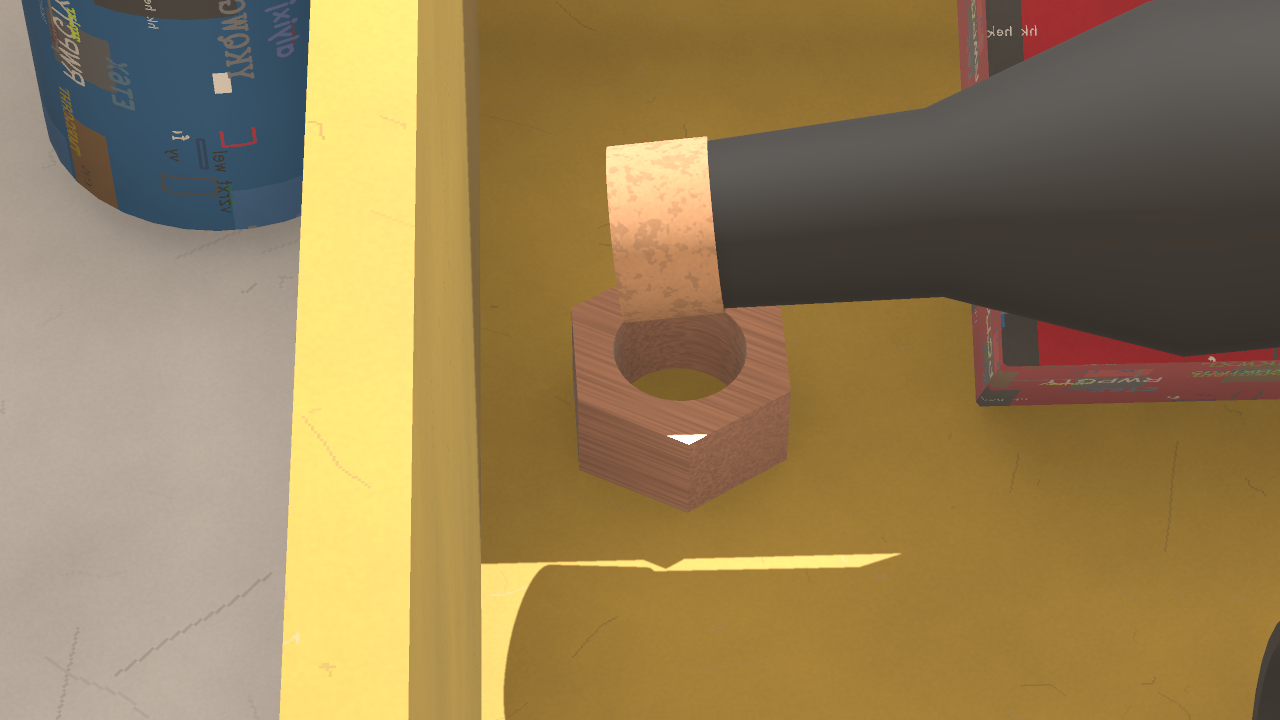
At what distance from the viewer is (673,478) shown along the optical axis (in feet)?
1.952

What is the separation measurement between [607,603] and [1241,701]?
113 mm

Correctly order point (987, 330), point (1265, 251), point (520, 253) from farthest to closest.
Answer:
point (520, 253), point (987, 330), point (1265, 251)

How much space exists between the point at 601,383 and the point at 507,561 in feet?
0.119

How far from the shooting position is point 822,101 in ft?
2.190

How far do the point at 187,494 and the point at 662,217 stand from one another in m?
0.121

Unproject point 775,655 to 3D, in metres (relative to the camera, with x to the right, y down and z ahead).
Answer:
(0.024, 0.052, 0.581)

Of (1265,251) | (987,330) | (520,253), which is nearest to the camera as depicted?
(1265,251)

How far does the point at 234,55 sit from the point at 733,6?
115 mm

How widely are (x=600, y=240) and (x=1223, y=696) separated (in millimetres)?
153

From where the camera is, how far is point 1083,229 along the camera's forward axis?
530mm

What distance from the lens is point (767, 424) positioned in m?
0.596

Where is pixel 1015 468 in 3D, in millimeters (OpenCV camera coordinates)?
(69, 20, 608)

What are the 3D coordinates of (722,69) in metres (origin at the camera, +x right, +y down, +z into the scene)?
(0.017, -0.059, 0.673)

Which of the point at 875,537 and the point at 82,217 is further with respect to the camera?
the point at 82,217

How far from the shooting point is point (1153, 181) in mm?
524

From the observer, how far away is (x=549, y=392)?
619mm

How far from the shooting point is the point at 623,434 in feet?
1.943

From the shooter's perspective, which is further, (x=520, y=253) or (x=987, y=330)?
(x=520, y=253)

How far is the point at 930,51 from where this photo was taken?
0.677 metres

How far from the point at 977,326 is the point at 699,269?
3.39 inches

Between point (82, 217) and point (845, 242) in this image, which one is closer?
point (845, 242)

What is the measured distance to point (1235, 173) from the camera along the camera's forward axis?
522 millimetres
